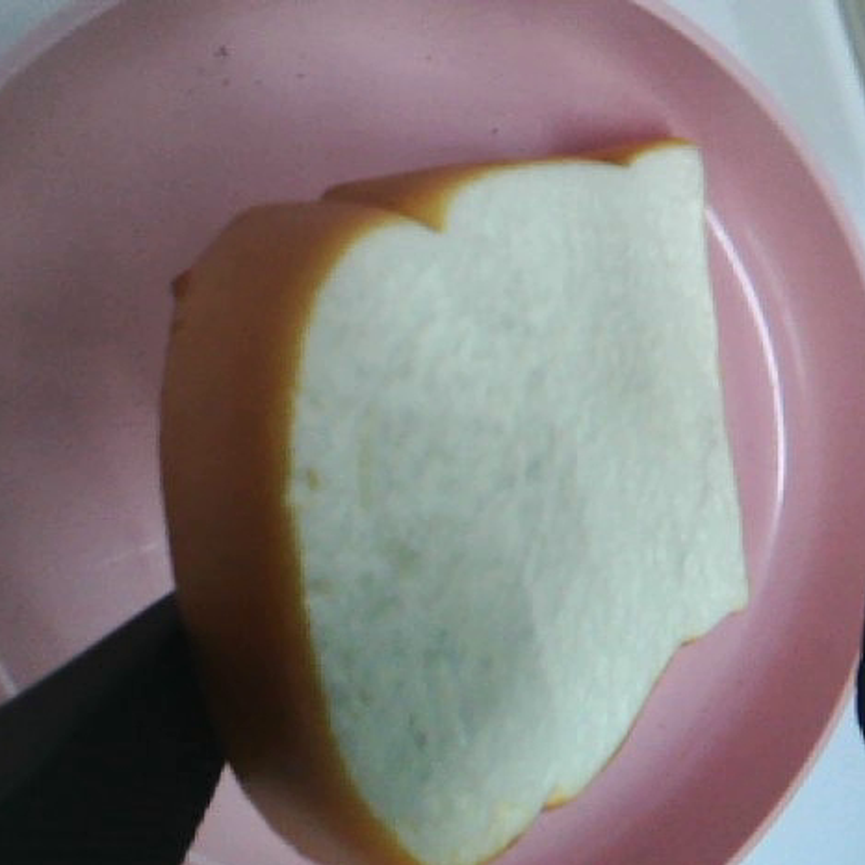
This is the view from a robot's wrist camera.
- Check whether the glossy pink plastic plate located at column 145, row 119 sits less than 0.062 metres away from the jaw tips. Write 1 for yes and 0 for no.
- 0
